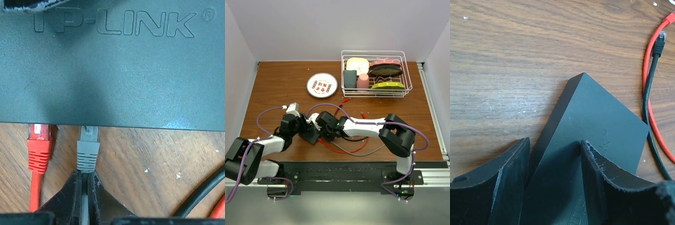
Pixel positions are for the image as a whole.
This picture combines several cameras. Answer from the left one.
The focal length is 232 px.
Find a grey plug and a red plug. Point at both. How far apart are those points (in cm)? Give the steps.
Grey plug: at (87, 149), depth ~ 13.2 cm
Red plug: at (39, 149), depth ~ 13.7 cm
Gap across the image ~ 2.9 cm
Depth gap = 13.7 - 13.2 = 0.5 cm
Distance = sqrt(gap across the image**2 + depth gap**2) = sqrt(2.9**2 + 0.5**2) = 2.9 cm
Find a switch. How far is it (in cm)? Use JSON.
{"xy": [106, 70], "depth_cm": 10.9}
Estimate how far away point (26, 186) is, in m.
0.162
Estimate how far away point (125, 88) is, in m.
0.112
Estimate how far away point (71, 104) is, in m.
0.114
